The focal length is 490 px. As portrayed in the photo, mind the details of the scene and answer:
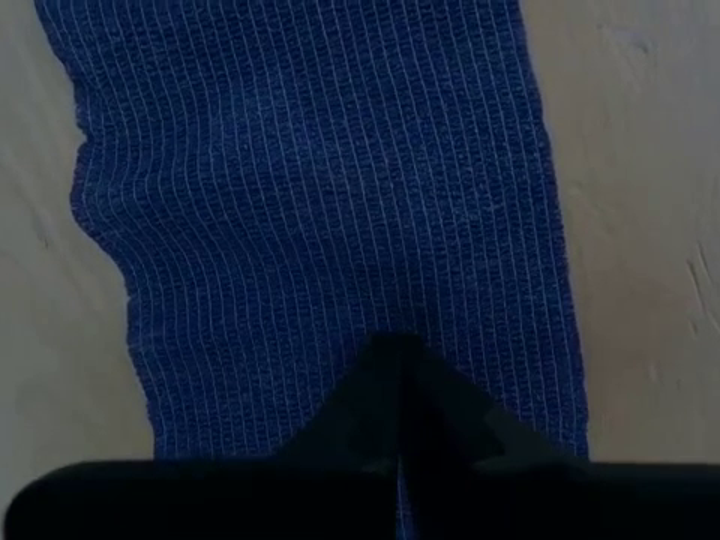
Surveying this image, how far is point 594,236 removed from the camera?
0.098 meters

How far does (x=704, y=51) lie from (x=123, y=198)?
0.118m

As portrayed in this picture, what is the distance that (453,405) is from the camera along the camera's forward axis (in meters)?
0.072

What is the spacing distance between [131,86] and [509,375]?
0.102 meters

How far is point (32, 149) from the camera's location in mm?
104

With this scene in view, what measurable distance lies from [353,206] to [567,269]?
0.046 m

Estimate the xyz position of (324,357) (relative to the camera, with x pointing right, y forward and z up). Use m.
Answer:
(-0.008, 0.109, -0.020)

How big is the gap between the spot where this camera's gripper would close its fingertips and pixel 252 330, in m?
0.034

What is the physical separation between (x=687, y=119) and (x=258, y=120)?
8.4cm

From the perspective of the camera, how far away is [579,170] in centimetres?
9.6

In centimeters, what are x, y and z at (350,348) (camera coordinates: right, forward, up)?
(-0.2, 10.9, -1.8)

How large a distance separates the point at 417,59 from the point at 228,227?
0.171 ft

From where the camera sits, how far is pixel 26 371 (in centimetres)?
11.2

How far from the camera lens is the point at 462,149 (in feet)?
0.324

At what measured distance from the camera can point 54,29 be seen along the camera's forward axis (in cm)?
9.9

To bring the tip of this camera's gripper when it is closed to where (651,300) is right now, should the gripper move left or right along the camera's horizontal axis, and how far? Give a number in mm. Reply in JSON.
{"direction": "right", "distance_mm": 50}

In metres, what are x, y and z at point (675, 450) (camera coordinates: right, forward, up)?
(0.067, 0.103, -0.039)

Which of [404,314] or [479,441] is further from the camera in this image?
[404,314]

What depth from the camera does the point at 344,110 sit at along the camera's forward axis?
0.100m

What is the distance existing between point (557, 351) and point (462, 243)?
30 mm

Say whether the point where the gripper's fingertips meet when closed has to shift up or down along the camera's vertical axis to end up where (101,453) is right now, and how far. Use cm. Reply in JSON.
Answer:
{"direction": "down", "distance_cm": 2.5}

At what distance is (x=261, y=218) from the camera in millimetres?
103

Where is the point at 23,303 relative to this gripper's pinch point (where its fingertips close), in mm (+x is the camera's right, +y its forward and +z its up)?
(-86, 0, 11)

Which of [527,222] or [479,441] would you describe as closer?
[479,441]

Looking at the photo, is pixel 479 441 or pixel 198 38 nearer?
pixel 479 441
